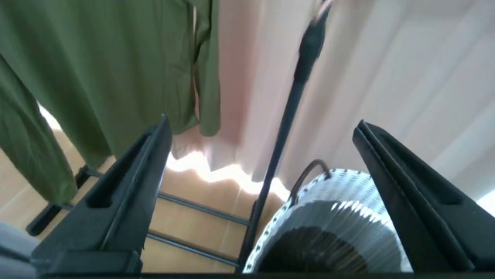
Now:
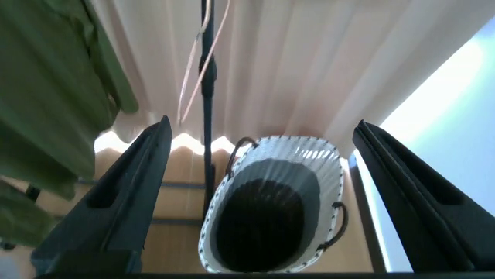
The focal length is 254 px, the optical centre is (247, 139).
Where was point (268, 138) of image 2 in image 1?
[344, 171]
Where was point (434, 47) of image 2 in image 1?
out of view
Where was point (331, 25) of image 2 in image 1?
[444, 52]
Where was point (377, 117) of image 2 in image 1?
[478, 185]
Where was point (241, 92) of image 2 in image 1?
[315, 121]
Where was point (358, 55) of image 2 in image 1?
[469, 97]
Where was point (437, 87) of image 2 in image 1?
out of view
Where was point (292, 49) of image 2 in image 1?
[388, 77]
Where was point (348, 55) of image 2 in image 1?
[455, 95]
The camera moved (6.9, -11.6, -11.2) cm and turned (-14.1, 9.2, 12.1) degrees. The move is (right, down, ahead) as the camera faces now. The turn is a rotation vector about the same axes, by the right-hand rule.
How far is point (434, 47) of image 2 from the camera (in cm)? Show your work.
Match in image 1: out of view, so can't triangulate
Estimated depth ≈ 71.4 cm
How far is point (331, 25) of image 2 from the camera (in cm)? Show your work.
Match in image 1: (444, 52)
Lens distortion: small
Without the rotation = (444, 52) rotated by (14.1, -9.2, -12.1) degrees = (378, -50)
Shift in y = -50 - 25 = -75 px
Pixels from centre = -50 - 139 = -189 px
Depth = (focal length · move down - pixels from centre · move ahead) / shift = (254 · (-11.6) - (-189) · (-11.2)) / (-75) = (-2946.4 - 2116.8) / (-75) = -5063.2 / (-75) = 67.5 cm
